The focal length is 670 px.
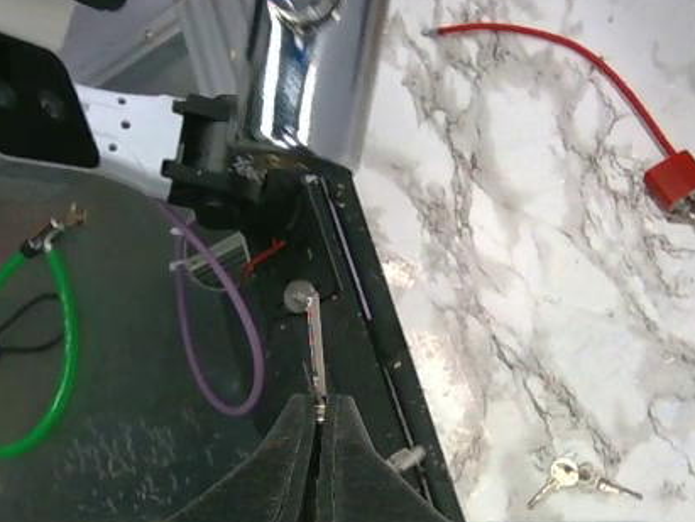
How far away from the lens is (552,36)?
545 mm

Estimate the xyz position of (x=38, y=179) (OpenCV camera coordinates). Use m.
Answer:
(-0.087, -0.023, 0.189)

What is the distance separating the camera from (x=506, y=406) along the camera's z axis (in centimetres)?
48.2

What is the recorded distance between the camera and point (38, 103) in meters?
0.193

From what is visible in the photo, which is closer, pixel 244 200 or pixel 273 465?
pixel 273 465

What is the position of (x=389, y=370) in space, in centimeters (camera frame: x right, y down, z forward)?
(3.5, 9.0, 53.7)

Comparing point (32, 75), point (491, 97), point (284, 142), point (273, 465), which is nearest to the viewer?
point (273, 465)

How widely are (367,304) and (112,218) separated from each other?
305 mm

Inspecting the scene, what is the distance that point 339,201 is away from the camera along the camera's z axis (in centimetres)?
60.0

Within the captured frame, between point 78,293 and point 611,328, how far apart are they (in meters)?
0.516

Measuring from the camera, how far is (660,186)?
0.460 m

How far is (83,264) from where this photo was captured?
695 mm

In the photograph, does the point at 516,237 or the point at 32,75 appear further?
the point at 516,237

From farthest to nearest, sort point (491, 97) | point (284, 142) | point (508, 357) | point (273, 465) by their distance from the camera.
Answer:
point (491, 97), point (508, 357), point (284, 142), point (273, 465)

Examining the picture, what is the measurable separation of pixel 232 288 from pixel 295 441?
47.7 cm

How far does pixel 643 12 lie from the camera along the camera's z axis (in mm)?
522

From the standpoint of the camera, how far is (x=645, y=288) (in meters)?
0.465

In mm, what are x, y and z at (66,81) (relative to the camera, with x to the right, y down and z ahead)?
(-85, -54, 207)

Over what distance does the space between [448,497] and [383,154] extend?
290 mm

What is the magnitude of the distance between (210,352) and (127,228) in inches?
6.76

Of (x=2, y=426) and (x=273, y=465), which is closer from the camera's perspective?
(x=273, y=465)

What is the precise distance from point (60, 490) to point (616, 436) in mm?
517

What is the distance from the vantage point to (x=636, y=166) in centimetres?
49.1
